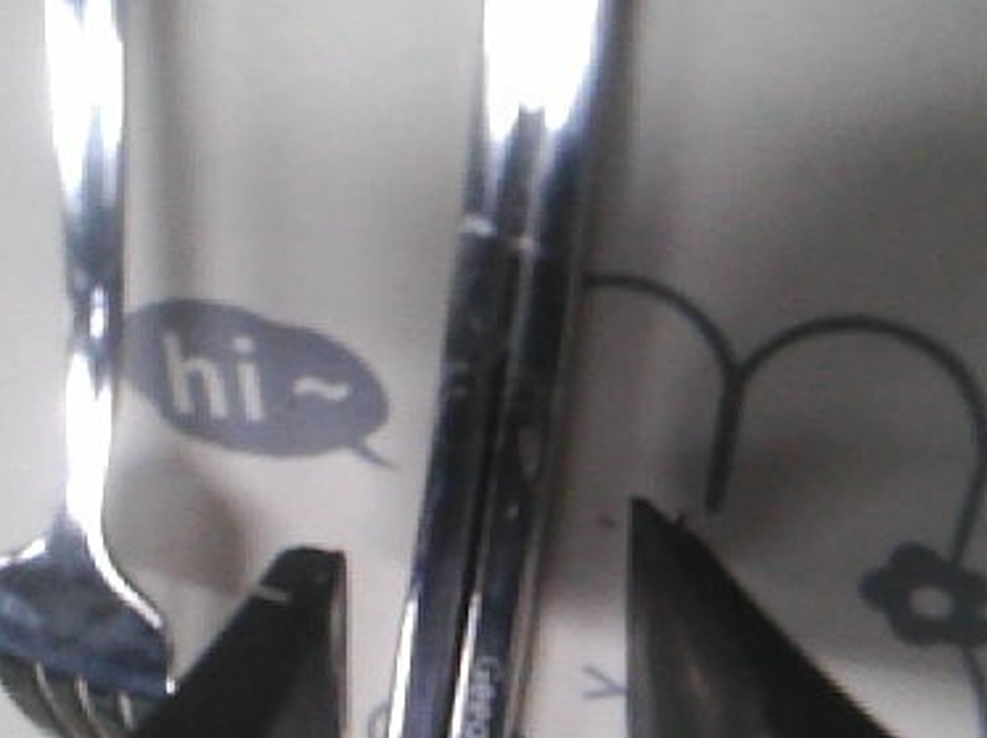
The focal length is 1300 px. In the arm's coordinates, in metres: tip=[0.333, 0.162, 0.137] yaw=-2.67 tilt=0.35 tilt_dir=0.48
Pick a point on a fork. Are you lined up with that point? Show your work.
Fork: pixel (80, 212)
Going straight down, the gripper lands at: (563, 535)
Offset right in the image ≈ -0.050 m
Offset up in the image ≈ 0.032 m
Image right, in the arm's axes = (cos(yaw), sin(yaw)) = (cos(-2.67), sin(-2.67)) = (-0.891, -0.454)
Image up, in the arm's axes = (-sin(yaw), cos(yaw)) = (0.454, -0.891)
Move = offset right × image right + offset up × image up = -0.050 × (-0.891, -0.454) + 0.032 × (0.454, -0.891) = (0.059, -0.006) m
New position = tip + move = (0.333, 0.162) + (0.059, -0.006) = (0.392, 0.156) m
Length of the move = √(0.059² + (-0.006)²) = 0.059 m
Lined up (within 0.02 m)? 0.059 ≥ 0.02, so no
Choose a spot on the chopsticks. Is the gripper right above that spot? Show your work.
Chopsticks: pixel (517, 265)
Going straight down, the gripper lands at: (563, 535)
Offset right in the image ≈ -0.004 m
Offset up in the image ≈ 0.030 m
Image right, in the arm's axes = (cos(yaw), sin(yaw)) = (cos(-2.67), sin(-2.67)) = (-0.891, -0.454)
Image up, in the arm's axes = (-sin(yaw), cos(yaw)) = (0.454, -0.891)
Move = offset right × image right + offset up × image up = -0.004 × (-0.891, -0.454) + 0.030 × (0.454, -0.891) = (0.017, -0.025) m
New position = tip + move = (0.333, 0.162) + (0.017, -0.025) = (0.350, 0.137) m
Length of the move = √(0.017² + (-0.025)²) = 0.030 m
Lined up (within 0.02 m)? 0.030 ≥ 0.02, so no
